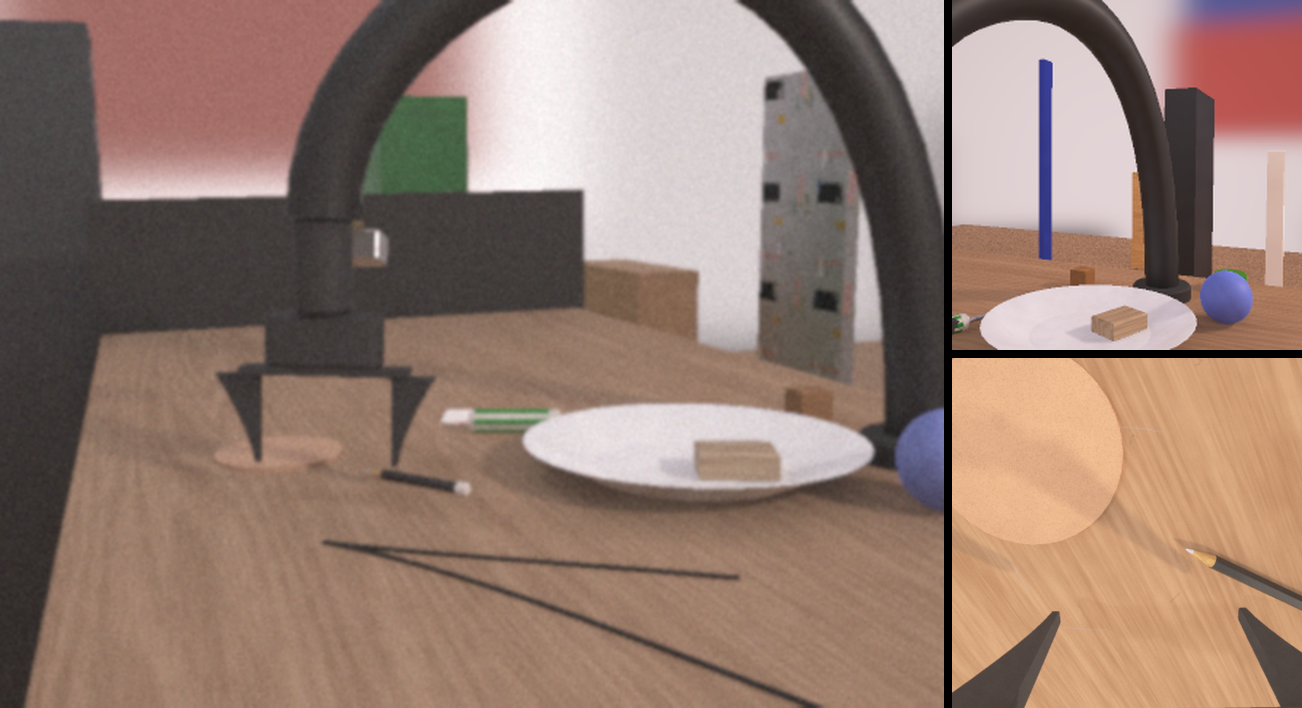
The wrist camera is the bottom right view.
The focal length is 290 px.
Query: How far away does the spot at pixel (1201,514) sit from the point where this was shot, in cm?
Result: About 15.5 cm.
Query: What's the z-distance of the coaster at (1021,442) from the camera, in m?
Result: About 0.144 m.
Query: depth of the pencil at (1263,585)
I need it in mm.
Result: About 159 mm.
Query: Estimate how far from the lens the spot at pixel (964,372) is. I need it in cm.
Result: About 13.5 cm.
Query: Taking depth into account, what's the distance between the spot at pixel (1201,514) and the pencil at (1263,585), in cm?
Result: About 5.3 cm.
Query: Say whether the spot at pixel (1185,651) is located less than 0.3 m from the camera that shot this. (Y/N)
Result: Y.
